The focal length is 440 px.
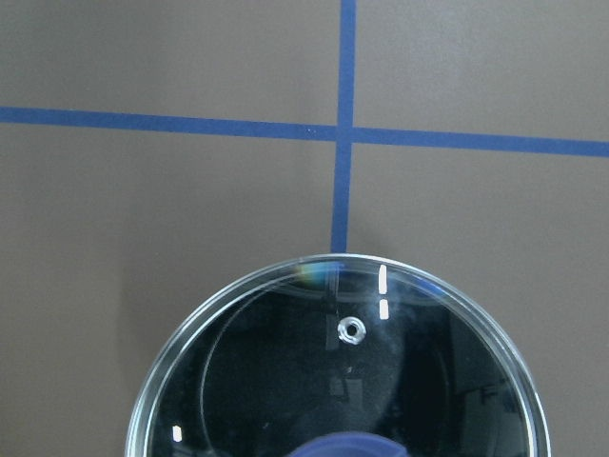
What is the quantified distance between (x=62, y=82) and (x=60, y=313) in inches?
5.65

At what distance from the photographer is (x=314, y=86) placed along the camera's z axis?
279 mm

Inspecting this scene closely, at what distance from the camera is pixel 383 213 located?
0.276 metres

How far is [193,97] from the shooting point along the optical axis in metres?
0.277

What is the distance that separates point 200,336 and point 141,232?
83 mm

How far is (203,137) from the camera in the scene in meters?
0.276

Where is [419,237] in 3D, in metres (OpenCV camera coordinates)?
(0.072, 0.004, 0.276)

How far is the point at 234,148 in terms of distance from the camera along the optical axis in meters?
0.276

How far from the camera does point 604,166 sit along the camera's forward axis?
0.281 metres

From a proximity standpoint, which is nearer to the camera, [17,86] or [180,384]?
[180,384]

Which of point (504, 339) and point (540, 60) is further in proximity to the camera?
point (540, 60)

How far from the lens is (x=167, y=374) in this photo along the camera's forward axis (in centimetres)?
21.7

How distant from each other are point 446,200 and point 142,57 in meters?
0.211

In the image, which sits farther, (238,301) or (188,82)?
(188,82)

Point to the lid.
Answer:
(286, 382)

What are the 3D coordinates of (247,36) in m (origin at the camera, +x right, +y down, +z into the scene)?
(-0.036, -0.123, 0.279)

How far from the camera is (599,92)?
0.927 feet

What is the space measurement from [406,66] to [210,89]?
0.125m
